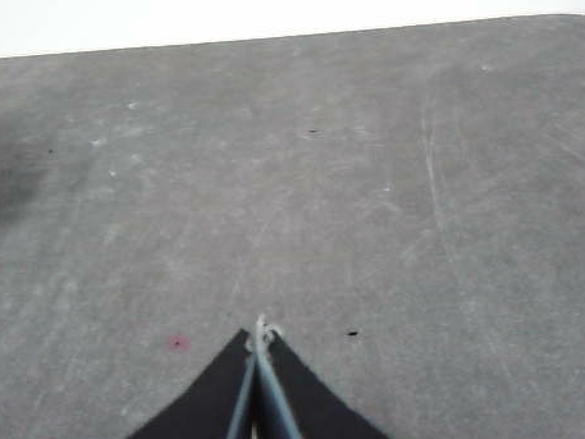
[INFO] distance camera to the spot at pixel 434,412: 25.4 centimeters.
[INFO] further back: the spot at pixel 298,64 or the spot at pixel 37,154: The spot at pixel 298,64.
[INFO] lens-to-spot at pixel 197,357 distance: 28.6 centimeters.
[INFO] line length the spot at pixel 197,357 to the spot at pixel 37,154: 29.0 centimeters.
[INFO] farther target (the spot at pixel 13,96, the spot at pixel 371,318): The spot at pixel 13,96.
